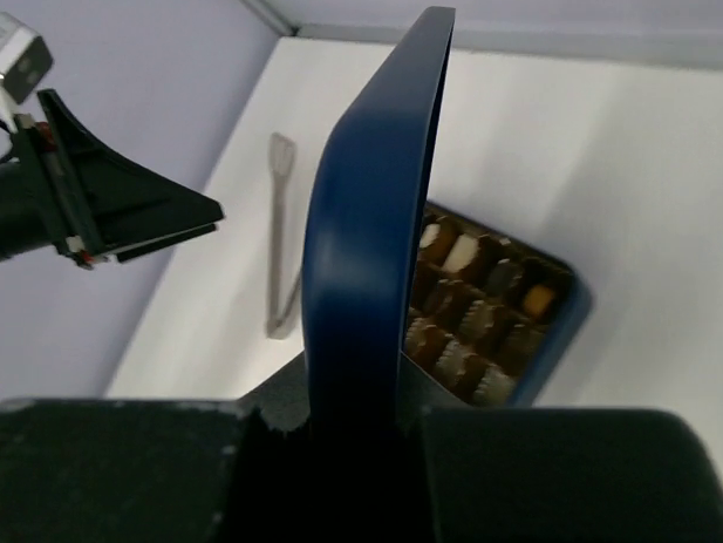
what is distance of the point at (477,24) to the camera
45.7 centimetres

Find the distance between the point at (540,126) and the point at (489,330).
20.4 centimetres

What's the camera depth reading for the point at (489,330)?
35.9 centimetres

Can you tell how far the point at (540,126) is from the camera?
42.4 centimetres

